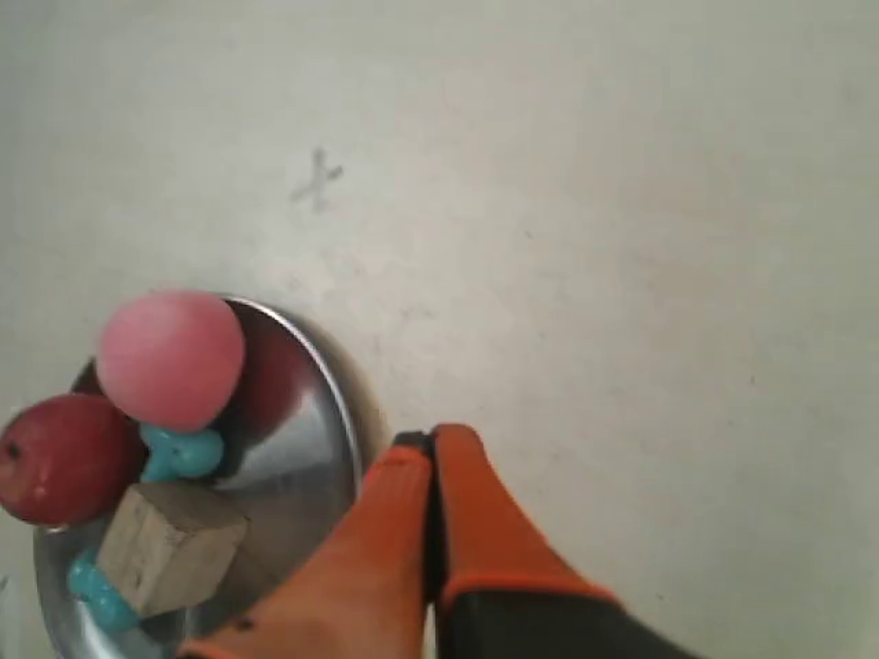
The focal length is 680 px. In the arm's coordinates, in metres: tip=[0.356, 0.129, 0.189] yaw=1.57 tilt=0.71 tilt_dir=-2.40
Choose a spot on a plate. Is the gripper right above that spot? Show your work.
Plate: at (291, 470)
Spot straight below the gripper: (665, 436)
Gap right in the picture ≈ -0.205 m
Gap up in the picture ≈ -0.027 m
Picture right, in the arm's axes = (cos(yaw), sin(yaw)) = (cos(1.57), sin(1.57)) = (0.001, 1.000)
Picture up, in the arm's axes = (-sin(yaw), cos(yaw)) = (-1.000, 0.001)
Move = gap right × picture right + gap up × picture up = -0.205 × (0.001, 1.000) + (-0.027) × (-1.000, 0.001) = (0.027, -0.205) m
New position = tip + move = (0.356, 0.129) + (0.027, -0.205) = (0.383, -0.076) m
Distance to move = √(0.027² + (-0.205)²) = 0.207 m
Lined up (within 0.02 m)? 0.207 ≥ 0.02, so no
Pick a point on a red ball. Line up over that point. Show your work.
Red ball: at (172, 346)
Spot straight below the gripper: (665, 436)
Gap right in the picture ≈ -0.237 m
Gap up in the picture ≈ 0.040 m
Picture right, in the arm's axes = (cos(yaw), sin(yaw)) = (cos(1.57), sin(1.57)) = (0.001, 1.000)
Picture up, in the arm's axes = (-sin(yaw), cos(yaw)) = (-1.000, 0.001)
Move = gap right × picture right + gap up × picture up = -0.237 × (0.001, 1.000) + 0.040 × (-1.000, 0.001) = (-0.040, -0.237) m
New position = tip + move = (0.356, 0.129) + (-0.040, -0.237) = (0.316, -0.108) m
Distance to move = √((-0.040)² + (-0.237)²) = 0.240 m
Lined up already (within 0.02 m)? 0.240 ≥ 0.02, so no
